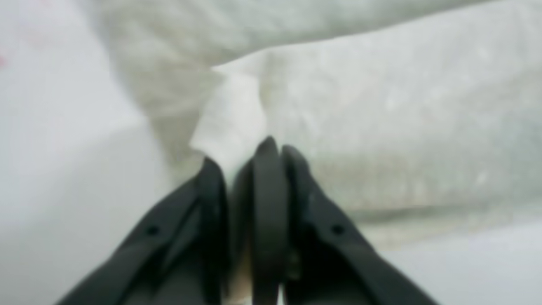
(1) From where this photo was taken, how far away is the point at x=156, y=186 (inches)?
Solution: 9.2 in
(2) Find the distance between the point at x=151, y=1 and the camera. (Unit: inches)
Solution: 9.2 in
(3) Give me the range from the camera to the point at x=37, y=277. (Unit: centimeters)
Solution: 26.2 cm
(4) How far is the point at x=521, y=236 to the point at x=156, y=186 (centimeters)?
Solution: 19.4 cm
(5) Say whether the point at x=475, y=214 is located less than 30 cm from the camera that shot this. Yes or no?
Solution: Yes
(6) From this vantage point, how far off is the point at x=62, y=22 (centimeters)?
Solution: 25.6 cm
